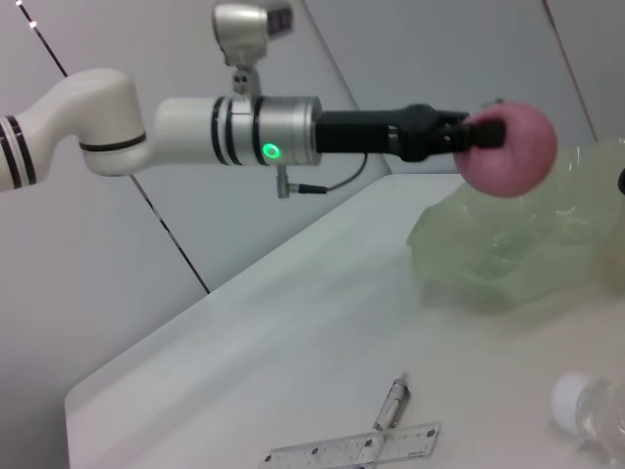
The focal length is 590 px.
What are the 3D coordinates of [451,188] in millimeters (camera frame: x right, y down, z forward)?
(176, -64, 786)

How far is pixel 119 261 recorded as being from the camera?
856 mm

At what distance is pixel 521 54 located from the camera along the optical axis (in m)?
0.62

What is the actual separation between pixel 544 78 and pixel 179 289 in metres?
0.58

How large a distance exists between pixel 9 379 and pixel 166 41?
1.680 ft

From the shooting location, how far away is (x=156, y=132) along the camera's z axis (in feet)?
1.63

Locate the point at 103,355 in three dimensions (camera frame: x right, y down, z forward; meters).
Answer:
(-0.310, 0.171, 0.855)

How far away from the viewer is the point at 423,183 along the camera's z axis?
2.834ft

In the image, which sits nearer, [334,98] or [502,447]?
[502,447]

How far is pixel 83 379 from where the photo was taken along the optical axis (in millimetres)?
846

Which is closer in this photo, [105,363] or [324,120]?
[324,120]

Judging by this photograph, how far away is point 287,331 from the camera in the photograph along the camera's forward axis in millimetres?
643

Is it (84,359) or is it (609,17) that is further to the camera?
(84,359)

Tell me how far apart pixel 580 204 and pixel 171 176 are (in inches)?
22.22

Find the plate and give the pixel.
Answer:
[518, 259]

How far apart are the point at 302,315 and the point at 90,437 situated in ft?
0.87

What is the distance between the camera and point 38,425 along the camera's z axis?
825 millimetres

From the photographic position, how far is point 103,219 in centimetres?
84.1
